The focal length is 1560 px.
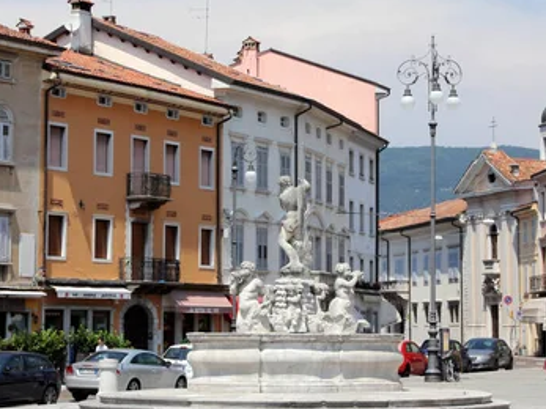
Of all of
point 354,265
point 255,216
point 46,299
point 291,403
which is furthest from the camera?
point 354,265

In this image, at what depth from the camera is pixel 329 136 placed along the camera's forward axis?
68.7 metres

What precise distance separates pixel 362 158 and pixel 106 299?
26.7 meters

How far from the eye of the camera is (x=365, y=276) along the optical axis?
7707cm

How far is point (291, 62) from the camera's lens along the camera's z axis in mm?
72983

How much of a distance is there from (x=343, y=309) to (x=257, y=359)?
2971mm

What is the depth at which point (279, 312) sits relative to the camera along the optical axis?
28.2 meters

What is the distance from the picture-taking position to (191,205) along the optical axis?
56501 millimetres

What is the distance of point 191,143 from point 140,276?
595 cm

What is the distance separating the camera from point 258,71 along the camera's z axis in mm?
72377

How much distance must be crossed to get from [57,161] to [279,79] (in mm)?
23127

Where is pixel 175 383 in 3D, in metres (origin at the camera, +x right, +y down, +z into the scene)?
(-2.30, 4.21, 36.92)

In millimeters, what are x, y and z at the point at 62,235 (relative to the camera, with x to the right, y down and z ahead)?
(-6884, 1001, 51139)

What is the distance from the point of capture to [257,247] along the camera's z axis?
60720mm

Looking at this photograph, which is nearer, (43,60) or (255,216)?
(43,60)

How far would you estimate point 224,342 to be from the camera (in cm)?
2619

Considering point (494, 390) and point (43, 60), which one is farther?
point (43, 60)

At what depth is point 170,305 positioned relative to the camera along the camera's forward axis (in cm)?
5452

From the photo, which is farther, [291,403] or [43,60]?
[43,60]

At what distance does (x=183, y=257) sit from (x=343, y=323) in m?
27.9

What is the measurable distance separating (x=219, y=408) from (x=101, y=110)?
30.1 metres

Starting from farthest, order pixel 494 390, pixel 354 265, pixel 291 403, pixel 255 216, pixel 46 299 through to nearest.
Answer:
pixel 354 265 > pixel 255 216 > pixel 46 299 > pixel 494 390 > pixel 291 403

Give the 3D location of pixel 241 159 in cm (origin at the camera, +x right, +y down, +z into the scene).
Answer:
(-119, -170, 5934)
